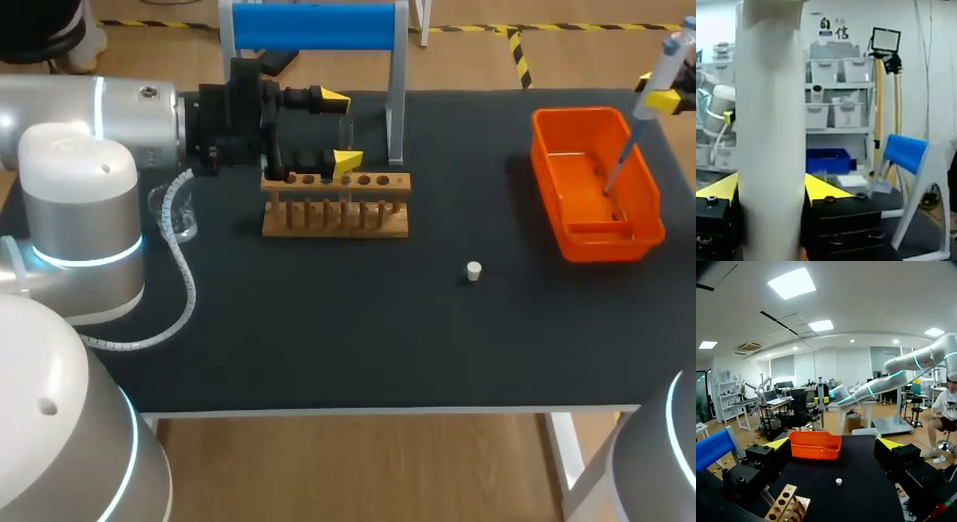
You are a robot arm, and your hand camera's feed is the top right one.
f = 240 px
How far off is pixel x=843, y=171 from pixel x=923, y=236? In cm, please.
164.5 centimetres
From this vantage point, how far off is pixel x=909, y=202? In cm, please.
42.4 centimetres
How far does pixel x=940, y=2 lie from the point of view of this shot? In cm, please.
277.2 centimetres
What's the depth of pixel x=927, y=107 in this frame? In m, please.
2.790 metres
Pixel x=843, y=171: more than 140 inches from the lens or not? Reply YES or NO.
NO
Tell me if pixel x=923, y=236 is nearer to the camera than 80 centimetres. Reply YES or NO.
YES
